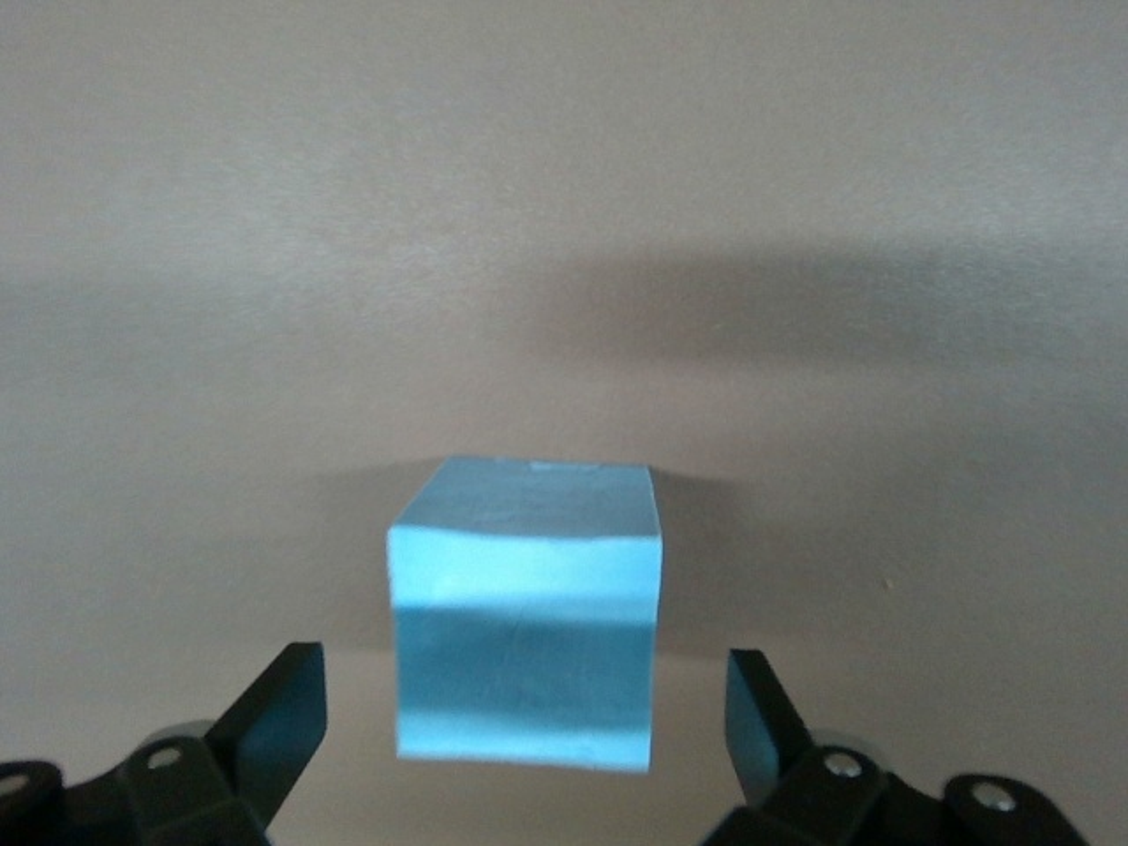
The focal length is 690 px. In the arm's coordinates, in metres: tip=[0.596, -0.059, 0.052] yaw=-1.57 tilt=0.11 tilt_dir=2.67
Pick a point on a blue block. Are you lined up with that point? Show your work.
Blue block: at (527, 608)
Where the gripper would land: (526, 688)
Offset right in the picture ≈ 0.003 m
Offset up in the picture ≈ 0.027 m
Picture right, in the arm's axes = (cos(yaw), sin(yaw)) = (cos(-1.57), sin(-1.57)) = (0.001, -1.000)
Picture up, in the arm's axes = (-sin(yaw), cos(yaw)) = (1.000, 0.001)
Move = offset right × picture right + offset up × picture up = 0.003 × (0.001, -1.000) + 0.027 × (1.000, 0.001) = (0.027, -0.003) m
New position = tip + move = (0.596, -0.059) + (0.027, -0.003) = (0.623, -0.062) m
Distance to move = √(0.027² + (-0.003)²) = 0.027 m
Lined up (within 0.02 m)? 0.027 ≥ 0.02, so no
